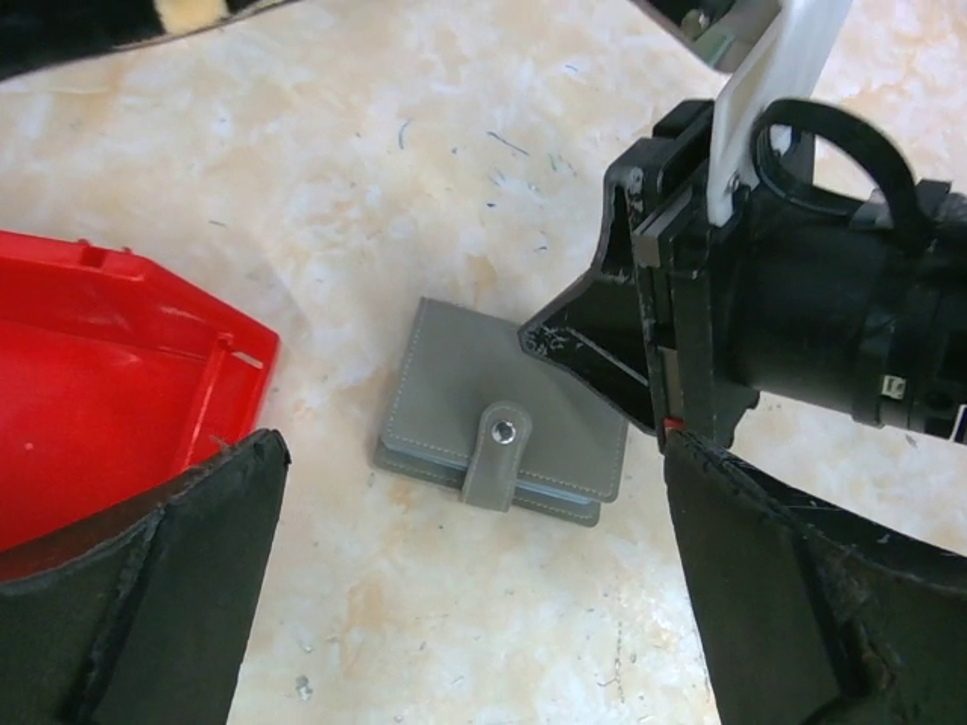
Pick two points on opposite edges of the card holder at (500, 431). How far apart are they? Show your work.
True size: about 10.2 cm
Edge pixels: (397, 384), (622, 454)
Size in the image = sqrt((622 - 397)^2 + (454 - 384)^2) = 236 px
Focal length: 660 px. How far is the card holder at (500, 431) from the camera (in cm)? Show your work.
Distance from the camera = focal length * true size / size in the image = 660 * 10.2 / 236 = 28.5 cm
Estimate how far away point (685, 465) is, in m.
0.14
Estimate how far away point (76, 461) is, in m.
0.26
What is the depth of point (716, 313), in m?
0.17
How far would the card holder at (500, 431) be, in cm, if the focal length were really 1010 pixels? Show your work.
Distance from the camera = focal length * true size / size in the image = 1010 * 10.2 / 236 = 43.7 cm
